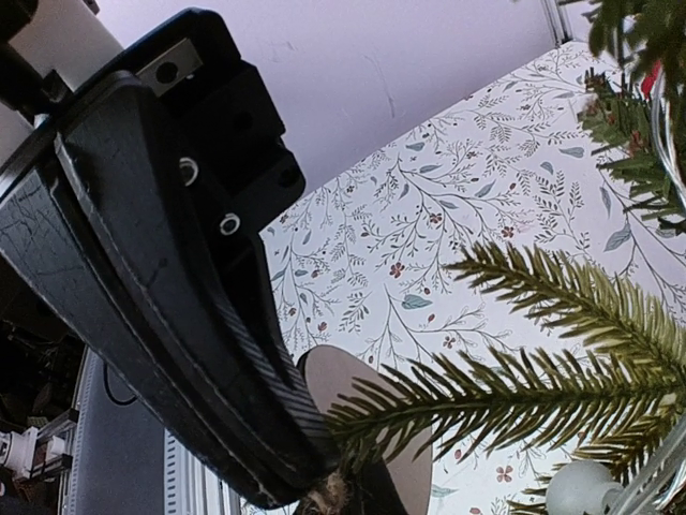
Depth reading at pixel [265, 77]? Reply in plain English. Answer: From the lens, pixel [265, 77] is about 0.50 m away.
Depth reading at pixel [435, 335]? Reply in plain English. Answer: From the lens, pixel [435, 335] is about 0.33 m away.
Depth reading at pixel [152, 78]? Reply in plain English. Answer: From the lens, pixel [152, 78] is about 0.08 m away.
